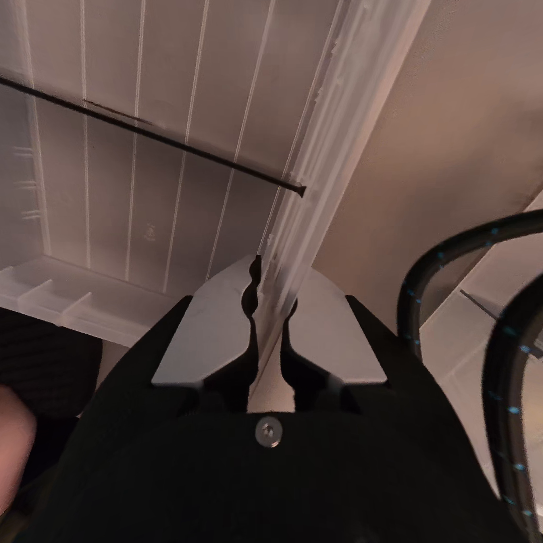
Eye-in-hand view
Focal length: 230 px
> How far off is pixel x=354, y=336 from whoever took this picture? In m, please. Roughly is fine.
Approximately 0.08 meters.
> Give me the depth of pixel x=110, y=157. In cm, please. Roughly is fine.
Approximately 17 centimeters.
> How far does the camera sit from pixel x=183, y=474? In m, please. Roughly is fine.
Approximately 0.04 meters.
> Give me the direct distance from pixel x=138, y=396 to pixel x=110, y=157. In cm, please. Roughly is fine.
Approximately 17 centimeters.
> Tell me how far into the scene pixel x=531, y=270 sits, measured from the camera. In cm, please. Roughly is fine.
Approximately 17 centimeters.
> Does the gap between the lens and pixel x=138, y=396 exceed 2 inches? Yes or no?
Yes.
